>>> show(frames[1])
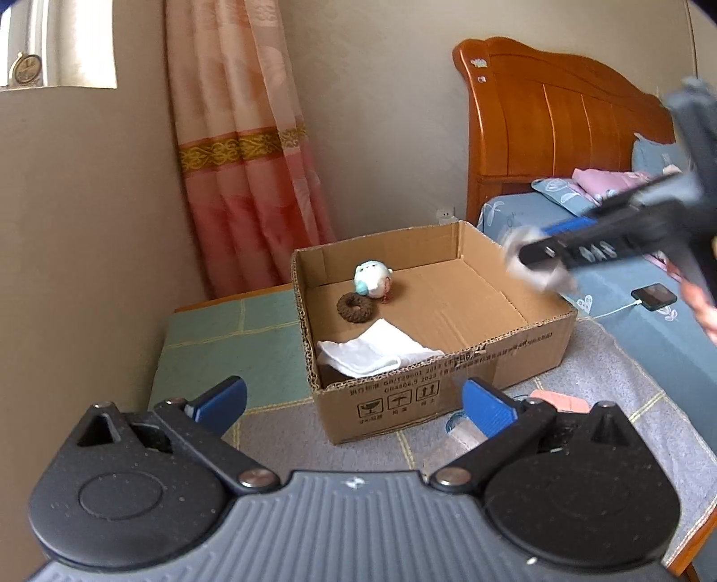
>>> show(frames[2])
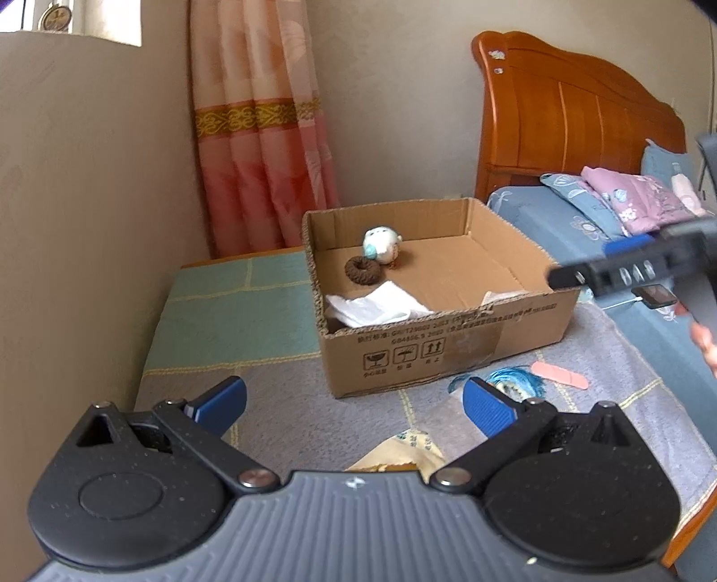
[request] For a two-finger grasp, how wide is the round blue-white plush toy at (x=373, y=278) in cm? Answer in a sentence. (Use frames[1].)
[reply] I'd estimate 4.5 cm.
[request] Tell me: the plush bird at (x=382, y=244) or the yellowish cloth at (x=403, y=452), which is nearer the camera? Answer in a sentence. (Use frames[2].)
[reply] The yellowish cloth is closest.
